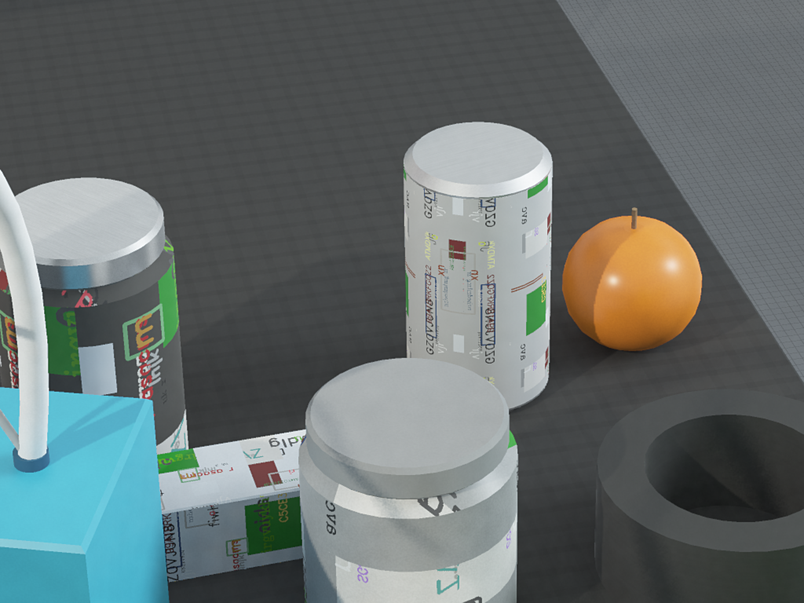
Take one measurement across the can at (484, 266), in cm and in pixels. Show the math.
Actual size: about 6.5 cm
Endpoints: (405, 265), (549, 267)
Size in the image = sqrt((549 - 405)^2 + (267 - 265)^2) = 144 px
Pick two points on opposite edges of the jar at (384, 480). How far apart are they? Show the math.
Actual size: about 8.5 cm
Endpoints: (299, 480), (517, 480)
Size in the image = 517 - 299 = 218 px
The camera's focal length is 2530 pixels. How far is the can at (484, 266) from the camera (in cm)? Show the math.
Distance = focal length * actual size / size in the image = 2530 * 6.5 / 144 = 114.2 cm
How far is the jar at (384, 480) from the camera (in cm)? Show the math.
Distance = focal length * actual size / size in the image = 2530 * 8.5 / 218 = 98.6 cm
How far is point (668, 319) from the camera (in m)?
1.177
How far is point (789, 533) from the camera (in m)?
1.004
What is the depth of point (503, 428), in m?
0.981
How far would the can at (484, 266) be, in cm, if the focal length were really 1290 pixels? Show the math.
Distance = focal length * actual size / size in the image = 1290 * 6.5 / 144 = 58.2 cm
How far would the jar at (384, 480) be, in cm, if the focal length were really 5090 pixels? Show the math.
Distance = focal length * actual size / size in the image = 5090 * 8.5 / 218 = 198.5 cm
